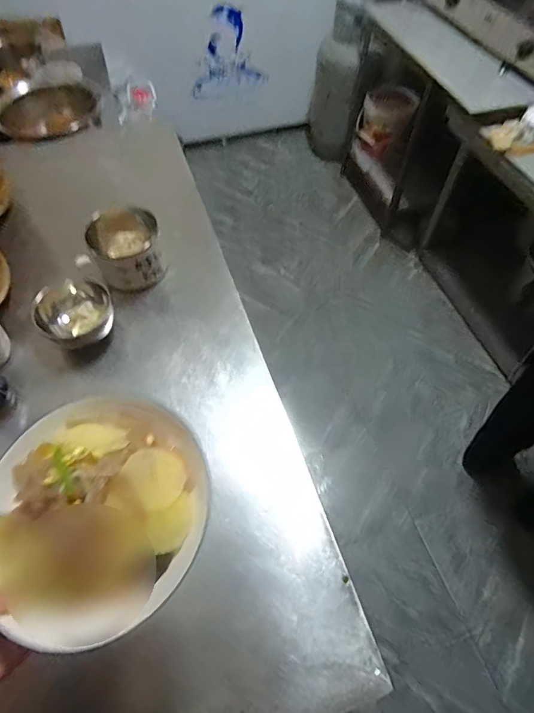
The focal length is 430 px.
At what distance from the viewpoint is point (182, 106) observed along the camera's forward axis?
2.14 metres

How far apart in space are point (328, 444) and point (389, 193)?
1147 mm

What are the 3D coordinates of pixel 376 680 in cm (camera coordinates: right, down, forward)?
(12.9, 38.3, 51.2)

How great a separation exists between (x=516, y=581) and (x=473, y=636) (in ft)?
0.69

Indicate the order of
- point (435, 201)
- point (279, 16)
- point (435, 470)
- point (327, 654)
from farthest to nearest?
point (279, 16)
point (435, 201)
point (435, 470)
point (327, 654)

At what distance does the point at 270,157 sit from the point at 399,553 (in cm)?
201.2

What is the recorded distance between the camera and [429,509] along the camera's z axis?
1.38m

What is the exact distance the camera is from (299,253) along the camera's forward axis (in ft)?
6.67

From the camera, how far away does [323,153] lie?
2289 mm

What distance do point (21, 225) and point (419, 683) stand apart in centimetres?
151.6

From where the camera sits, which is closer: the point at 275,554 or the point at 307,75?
the point at 275,554

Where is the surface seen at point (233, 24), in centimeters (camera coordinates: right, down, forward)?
(-15.1, -150.5, 195.7)

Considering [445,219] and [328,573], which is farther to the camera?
[445,219]

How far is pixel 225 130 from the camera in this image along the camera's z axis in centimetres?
229.2

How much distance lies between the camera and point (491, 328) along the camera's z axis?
66.36 inches

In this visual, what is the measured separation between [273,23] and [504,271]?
1.53m

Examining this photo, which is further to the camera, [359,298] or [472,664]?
[359,298]

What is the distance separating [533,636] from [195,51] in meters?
2.56

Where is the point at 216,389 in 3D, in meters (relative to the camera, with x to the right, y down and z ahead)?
(-0.085, 0.056, 0.723)

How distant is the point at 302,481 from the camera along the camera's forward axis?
25.71 inches

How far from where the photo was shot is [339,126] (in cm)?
214.6

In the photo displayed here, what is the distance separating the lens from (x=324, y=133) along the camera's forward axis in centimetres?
219.8

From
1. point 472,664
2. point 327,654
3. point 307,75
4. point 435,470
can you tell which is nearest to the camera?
point 327,654
